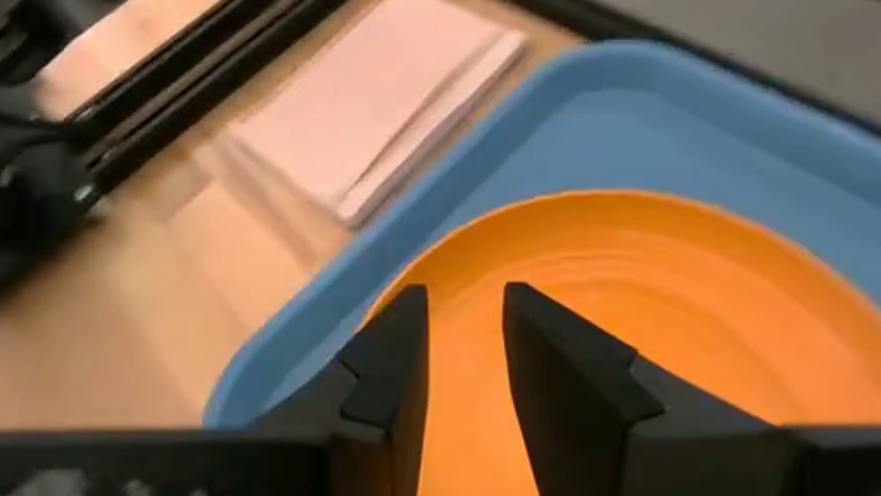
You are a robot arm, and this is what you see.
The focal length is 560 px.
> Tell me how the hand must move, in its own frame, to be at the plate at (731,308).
Right by 13.1 centimeters, then down by 7.4 centimeters, then forward by 12.7 centimeters.
